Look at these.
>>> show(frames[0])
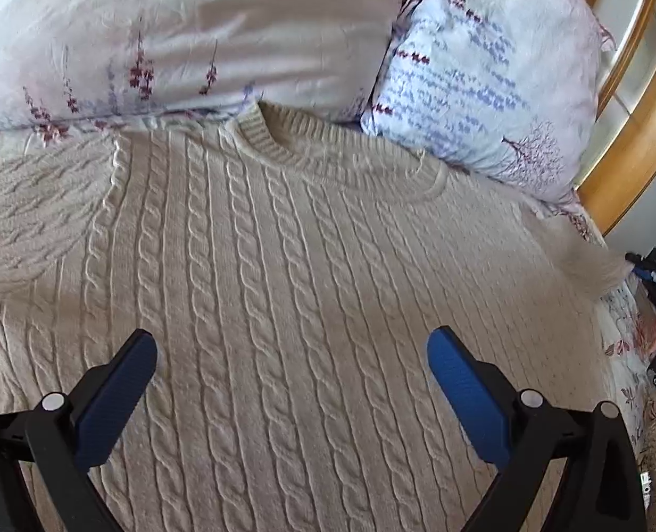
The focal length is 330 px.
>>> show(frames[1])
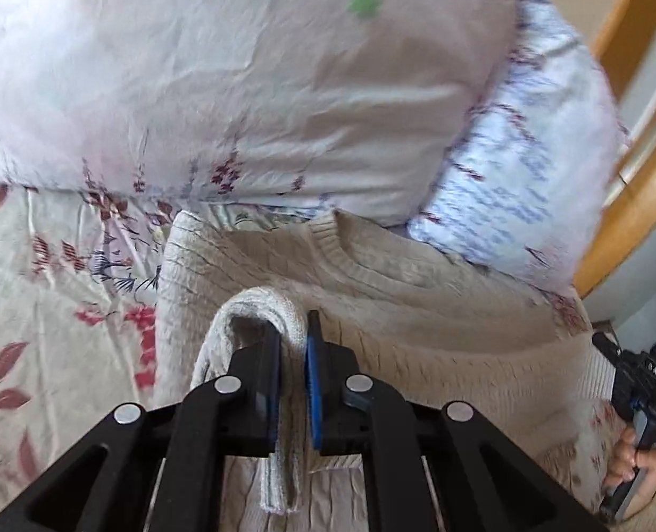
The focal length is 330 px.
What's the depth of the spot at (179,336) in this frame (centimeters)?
16.9 centimeters
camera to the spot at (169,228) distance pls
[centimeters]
22.9 centimeters
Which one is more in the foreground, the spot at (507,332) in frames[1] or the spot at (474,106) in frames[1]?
the spot at (474,106) in frames[1]
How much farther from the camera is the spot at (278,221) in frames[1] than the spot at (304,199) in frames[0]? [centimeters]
4.9 centimeters
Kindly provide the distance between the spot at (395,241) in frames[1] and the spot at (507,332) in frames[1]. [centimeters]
18.5 centimeters
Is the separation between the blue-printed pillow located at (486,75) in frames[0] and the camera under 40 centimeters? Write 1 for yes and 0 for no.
1
